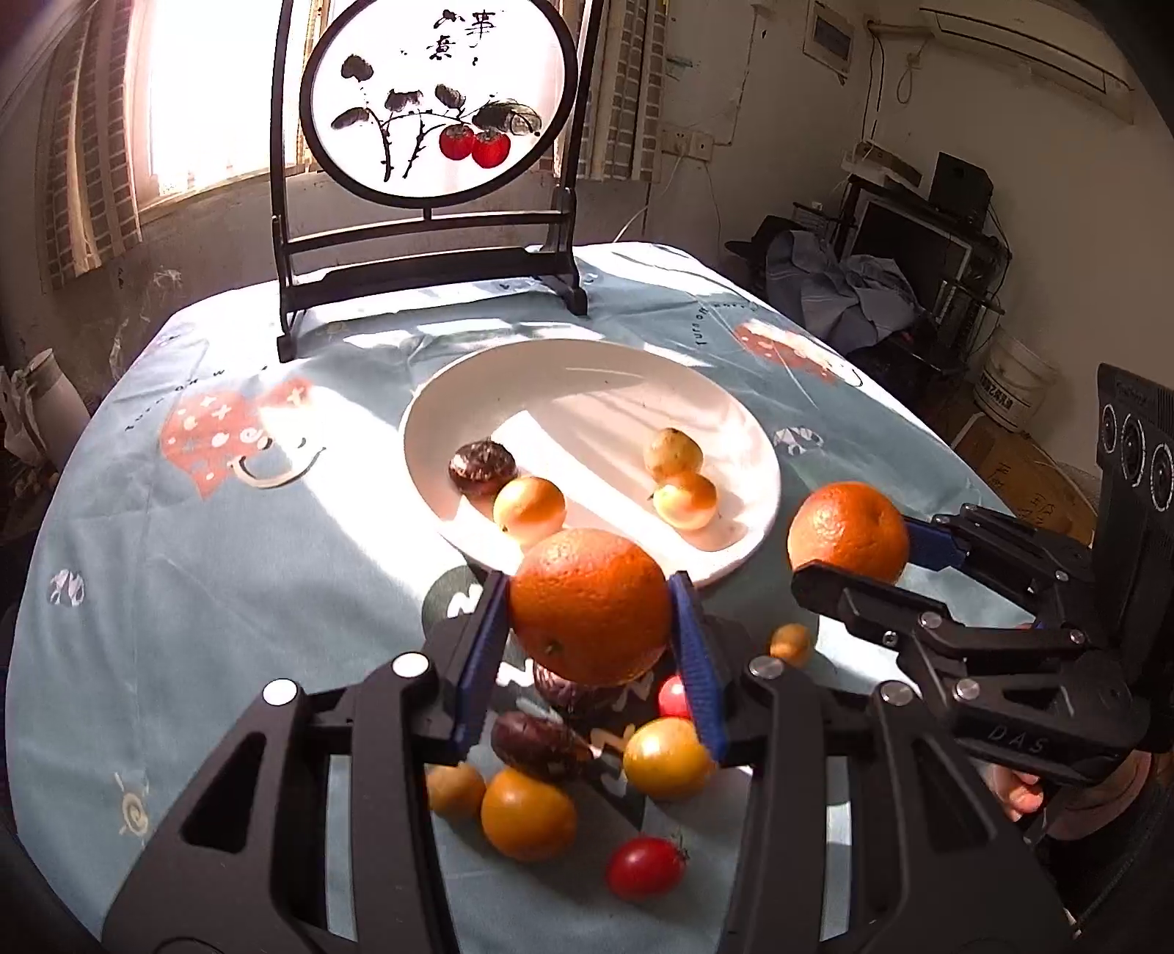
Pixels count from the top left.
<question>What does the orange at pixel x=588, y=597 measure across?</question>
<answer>0.040 meters.</answer>
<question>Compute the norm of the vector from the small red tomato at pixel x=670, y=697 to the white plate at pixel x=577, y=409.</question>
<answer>0.236 meters.</answer>
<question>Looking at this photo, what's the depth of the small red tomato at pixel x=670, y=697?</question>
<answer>0.182 meters.</answer>
